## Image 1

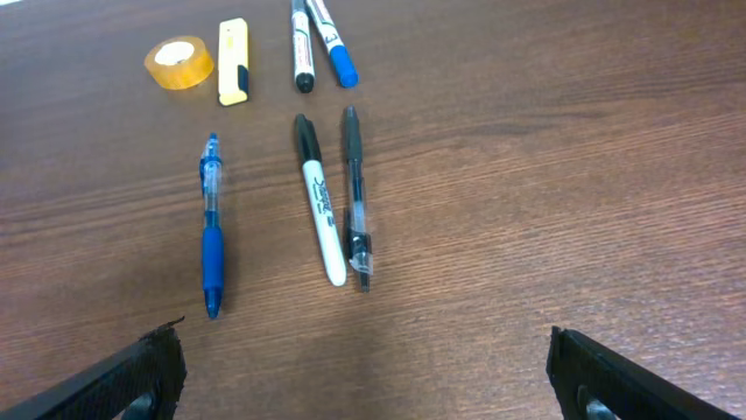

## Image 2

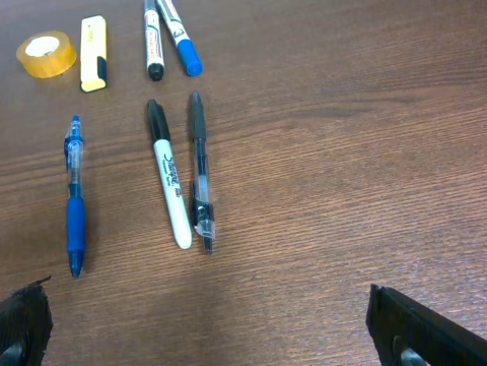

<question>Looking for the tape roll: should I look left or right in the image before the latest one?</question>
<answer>left</answer>
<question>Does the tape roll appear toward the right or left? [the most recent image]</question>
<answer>left</answer>
